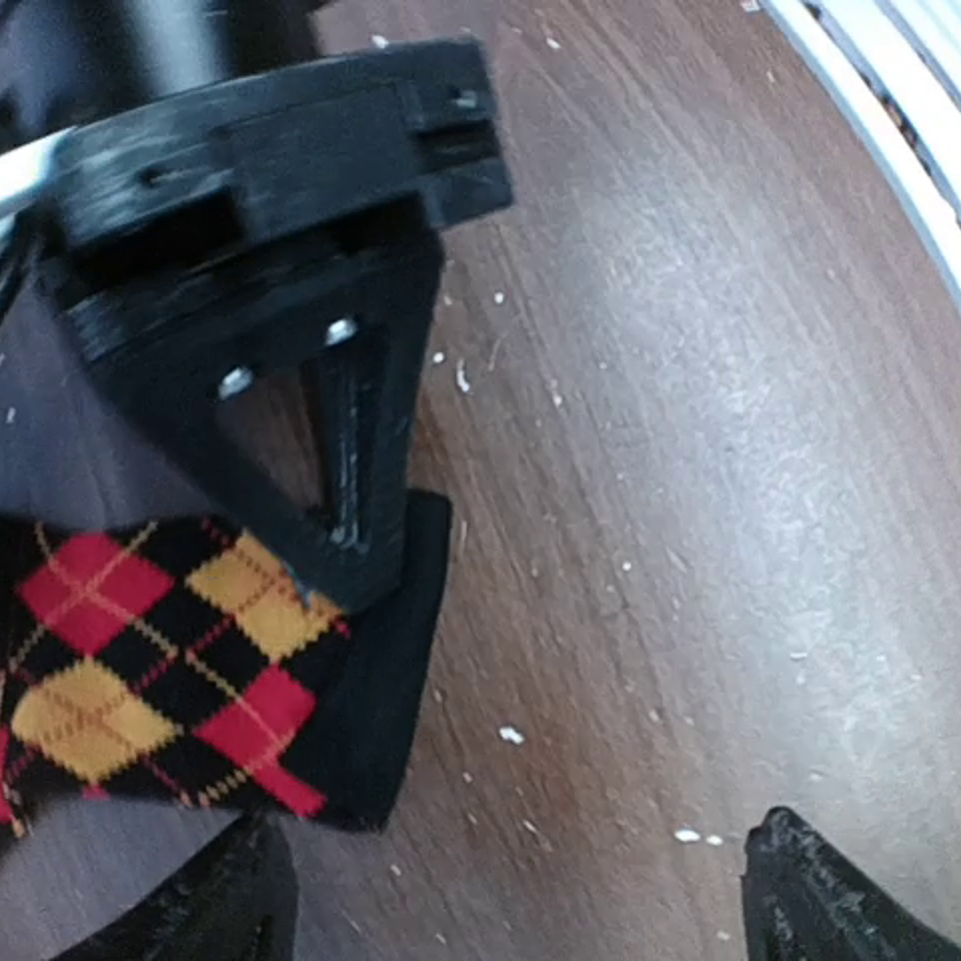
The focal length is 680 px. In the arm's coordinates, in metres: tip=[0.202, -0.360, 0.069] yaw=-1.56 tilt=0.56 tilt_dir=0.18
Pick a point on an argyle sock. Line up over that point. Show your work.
Argyle sock: pixel (155, 659)
Where the gripper would land: (545, 758)
Gap right in the image ≈ -0.102 m
Gap up in the image ≈ 0.019 m
Image right, in the arm's axes = (cos(yaw), sin(yaw)) = (cos(-1.56), sin(-1.56)) = (0.011, -1.000)
Image up, in the arm's axes = (-sin(yaw), cos(yaw)) = (1.000, 0.011)
Move = gap right * image right + gap up * image up = -0.102 * (0.011, -1.000) + 0.019 * (1.000, 0.011) = (0.018, 0.102) m
Target = tip + move = (0.202, -0.360) + (0.018, 0.102) = (0.220, -0.258) m
Length of the move = sqrt(0.018^2 + 0.102^2) = 0.104 m
Lined up already (within 0.02 m)? 0.104 >= 0.02, so no
